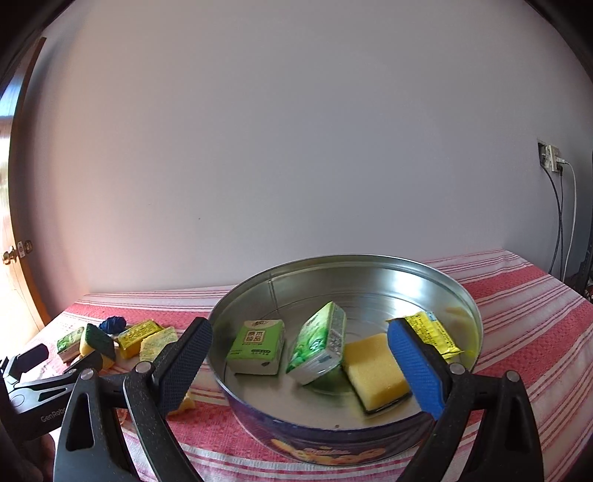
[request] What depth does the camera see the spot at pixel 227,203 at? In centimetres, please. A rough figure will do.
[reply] From the viewpoint of this photo, the spot at pixel 227,203 is 38 cm away.
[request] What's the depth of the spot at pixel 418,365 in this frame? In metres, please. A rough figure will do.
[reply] From the viewpoint of this photo, the spot at pixel 418,365 is 0.07 m away.
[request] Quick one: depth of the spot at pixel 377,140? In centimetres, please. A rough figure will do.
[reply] The estimated depth of the spot at pixel 377,140 from the camera is 33 cm.
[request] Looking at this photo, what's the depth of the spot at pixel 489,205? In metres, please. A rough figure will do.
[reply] The depth of the spot at pixel 489,205 is 0.36 m.
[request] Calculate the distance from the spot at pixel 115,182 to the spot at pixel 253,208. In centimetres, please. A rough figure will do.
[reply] A straight line from the spot at pixel 115,182 to the spot at pixel 253,208 would be 33 cm long.
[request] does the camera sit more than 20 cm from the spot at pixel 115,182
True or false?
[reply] True.
